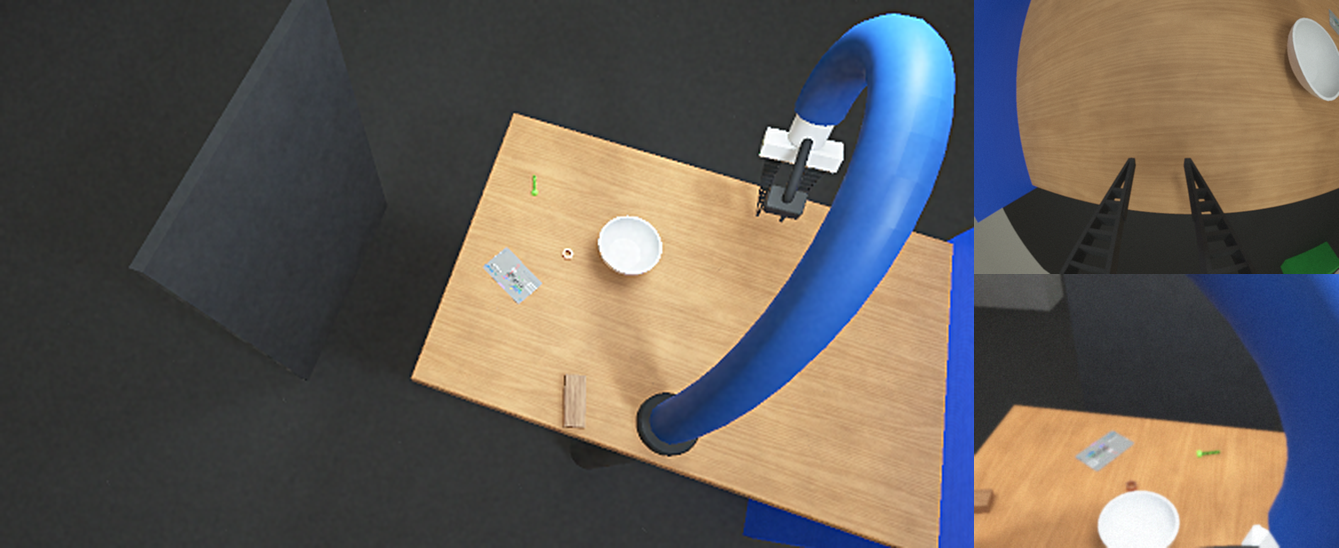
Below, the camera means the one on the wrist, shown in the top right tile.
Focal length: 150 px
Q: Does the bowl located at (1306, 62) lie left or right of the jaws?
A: From what I can see, right.
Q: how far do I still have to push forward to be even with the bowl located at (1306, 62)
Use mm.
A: Still 76 millimeters.
